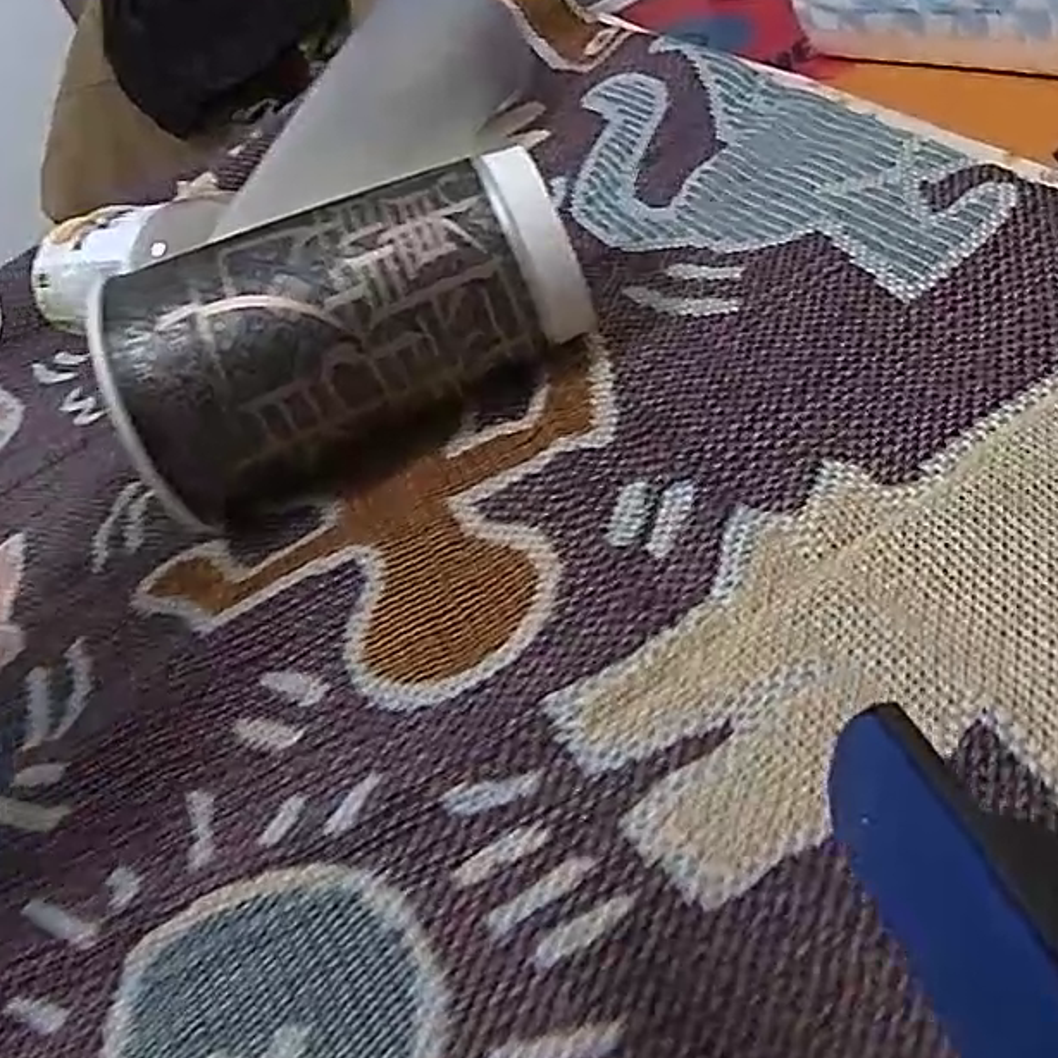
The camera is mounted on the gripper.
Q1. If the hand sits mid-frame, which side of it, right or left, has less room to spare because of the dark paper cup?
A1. Left

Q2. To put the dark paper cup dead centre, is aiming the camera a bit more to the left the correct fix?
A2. Yes

